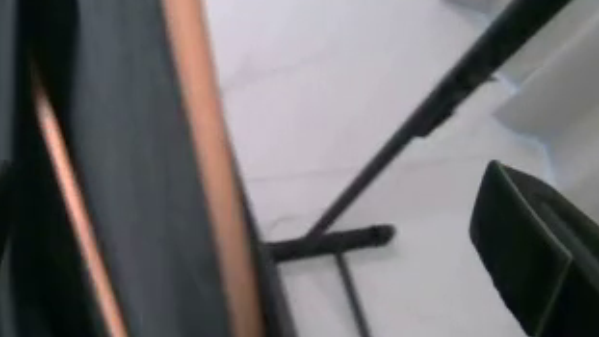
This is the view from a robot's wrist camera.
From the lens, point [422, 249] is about 1.4m away.
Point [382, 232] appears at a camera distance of 1.3m.
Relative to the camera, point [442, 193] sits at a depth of 1.4m.
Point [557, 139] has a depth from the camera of 1.6m.
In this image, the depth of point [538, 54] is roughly 1.6m.
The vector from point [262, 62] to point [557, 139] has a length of 0.7m.
